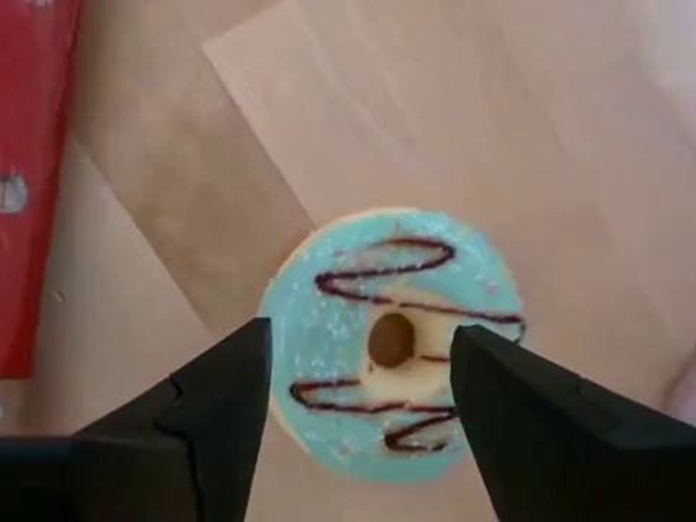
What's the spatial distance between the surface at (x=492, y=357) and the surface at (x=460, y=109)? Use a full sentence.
The vector from the surface at (x=492, y=357) to the surface at (x=460, y=109) has a length of 0.105 m.
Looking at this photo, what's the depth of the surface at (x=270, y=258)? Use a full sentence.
The distance from the camera to the surface at (x=270, y=258) is 0.152 m.
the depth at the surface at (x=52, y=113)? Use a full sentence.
From the lens, the surface at (x=52, y=113) is about 0.125 m away.
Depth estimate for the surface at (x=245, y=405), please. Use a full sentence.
As far as I can tell, the surface at (x=245, y=405) is 0.079 m from the camera.
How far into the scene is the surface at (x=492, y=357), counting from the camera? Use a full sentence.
The picture puts the surface at (x=492, y=357) at a depth of 0.086 m.
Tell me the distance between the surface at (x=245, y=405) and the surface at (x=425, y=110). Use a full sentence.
Going straight from the surface at (x=245, y=405) to the surface at (x=425, y=110) covers 0.120 m.
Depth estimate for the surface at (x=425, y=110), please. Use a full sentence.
The surface at (x=425, y=110) is at a depth of 0.161 m.
